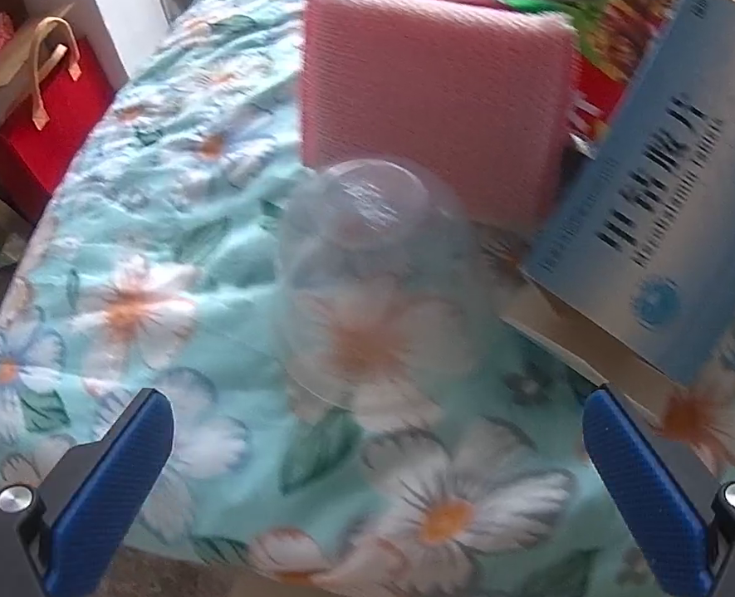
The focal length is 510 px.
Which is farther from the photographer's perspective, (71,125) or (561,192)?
(71,125)

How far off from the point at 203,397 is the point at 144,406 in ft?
0.285

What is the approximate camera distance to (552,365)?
0.182 m

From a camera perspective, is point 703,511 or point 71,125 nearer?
point 703,511

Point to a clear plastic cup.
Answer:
(377, 272)

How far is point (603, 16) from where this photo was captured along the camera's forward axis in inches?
6.68

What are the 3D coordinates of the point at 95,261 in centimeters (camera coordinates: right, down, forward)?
(-13.5, -1.6, 22.8)

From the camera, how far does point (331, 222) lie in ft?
0.478

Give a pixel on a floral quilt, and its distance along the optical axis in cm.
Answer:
(443, 496), 15.4 cm

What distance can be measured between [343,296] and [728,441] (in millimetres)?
156

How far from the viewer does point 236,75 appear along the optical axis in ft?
0.941

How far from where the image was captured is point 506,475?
0.156 m

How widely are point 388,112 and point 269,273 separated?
0.268 feet

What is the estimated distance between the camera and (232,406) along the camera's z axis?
182mm

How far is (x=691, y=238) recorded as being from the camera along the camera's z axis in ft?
0.461

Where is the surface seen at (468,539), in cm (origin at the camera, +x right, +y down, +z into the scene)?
(3.1, 7.6, 14.5)

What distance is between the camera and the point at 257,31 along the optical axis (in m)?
0.315

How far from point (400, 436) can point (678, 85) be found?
0.499 feet

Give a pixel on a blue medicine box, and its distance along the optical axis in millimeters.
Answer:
[684,189], 140 millimeters

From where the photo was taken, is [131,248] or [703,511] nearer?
[703,511]
